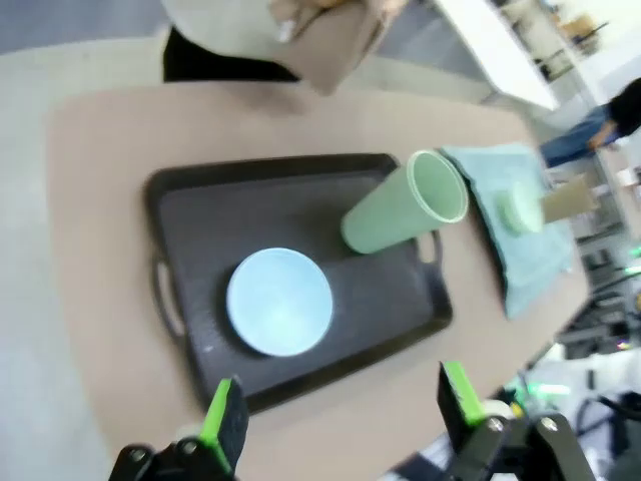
Distance of the blue bowl near 278,302 from the lens, in cm? Roughly is fine.
40
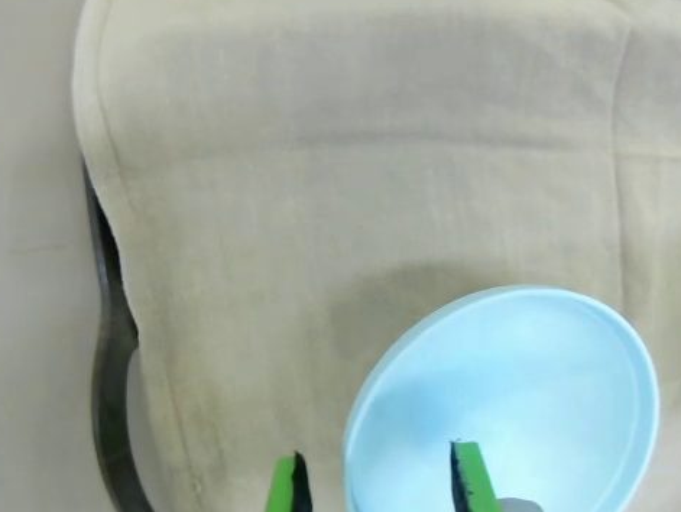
Distance of the bowl near 524,425 from the lens, in cm? Roughly is fine.
18
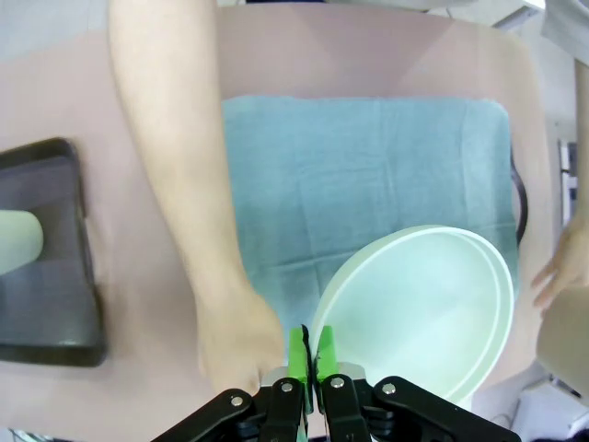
Distance of the spot at 234,326 from the lens, in cm? Roughly is fine.
24
